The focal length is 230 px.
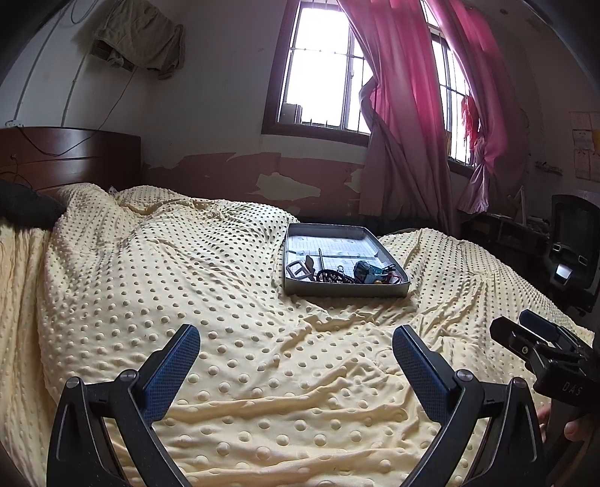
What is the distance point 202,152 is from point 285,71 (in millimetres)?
754

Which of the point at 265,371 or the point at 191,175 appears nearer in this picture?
the point at 265,371

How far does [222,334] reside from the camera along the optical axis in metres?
0.242

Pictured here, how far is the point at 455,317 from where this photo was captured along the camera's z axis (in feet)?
1.091

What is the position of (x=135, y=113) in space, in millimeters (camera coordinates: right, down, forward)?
(-1076, -990, 1024)

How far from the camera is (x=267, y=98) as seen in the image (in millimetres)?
1148

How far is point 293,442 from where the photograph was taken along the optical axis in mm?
142

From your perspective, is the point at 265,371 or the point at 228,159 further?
the point at 228,159

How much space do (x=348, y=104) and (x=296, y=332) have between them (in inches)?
59.99

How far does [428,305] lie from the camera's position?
1.302 feet

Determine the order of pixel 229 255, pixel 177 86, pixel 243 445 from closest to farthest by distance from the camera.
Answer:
pixel 243 445 → pixel 229 255 → pixel 177 86

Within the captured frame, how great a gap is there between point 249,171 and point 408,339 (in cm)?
138.5

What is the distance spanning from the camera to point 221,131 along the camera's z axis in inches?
48.04

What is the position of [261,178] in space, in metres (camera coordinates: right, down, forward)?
(-0.212, -0.498, 1.319)

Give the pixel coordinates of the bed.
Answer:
(188, 281)

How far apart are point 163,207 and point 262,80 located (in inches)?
42.12

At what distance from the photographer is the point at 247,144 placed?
1250 millimetres

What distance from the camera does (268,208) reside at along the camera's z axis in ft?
2.428
